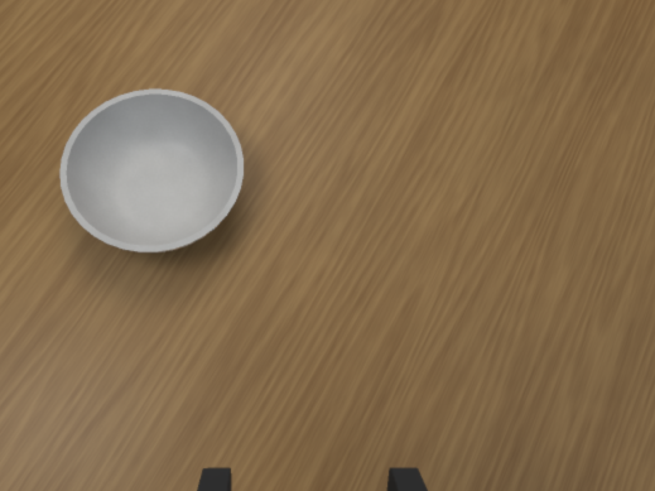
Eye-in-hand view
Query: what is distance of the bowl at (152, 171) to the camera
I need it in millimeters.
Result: 277 millimeters.
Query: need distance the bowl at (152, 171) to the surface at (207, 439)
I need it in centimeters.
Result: 13.8 centimeters.
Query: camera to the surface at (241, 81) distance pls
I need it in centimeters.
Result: 30.7 centimeters.
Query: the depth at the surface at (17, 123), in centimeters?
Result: 28.0 centimeters.
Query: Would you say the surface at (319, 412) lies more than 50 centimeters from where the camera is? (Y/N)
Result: N.
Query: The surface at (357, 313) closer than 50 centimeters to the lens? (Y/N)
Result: Y.
